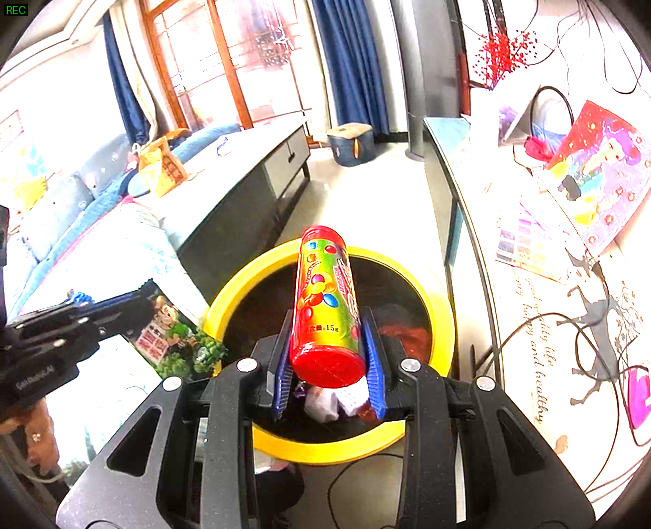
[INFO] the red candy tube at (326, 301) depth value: 0.10 m
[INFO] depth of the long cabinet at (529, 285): 0.28 m
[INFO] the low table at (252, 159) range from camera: 0.95 m
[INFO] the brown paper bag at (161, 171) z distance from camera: 0.89 m
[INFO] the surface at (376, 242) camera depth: 0.30 m
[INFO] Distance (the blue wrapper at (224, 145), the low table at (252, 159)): 0.30 m
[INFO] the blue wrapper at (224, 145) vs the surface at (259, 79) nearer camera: the blue wrapper at (224, 145)
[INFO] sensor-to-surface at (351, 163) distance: 1.63 m
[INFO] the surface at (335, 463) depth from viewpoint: 0.15 m
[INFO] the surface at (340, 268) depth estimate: 0.12 m
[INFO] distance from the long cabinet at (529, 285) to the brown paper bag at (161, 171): 1.27 m
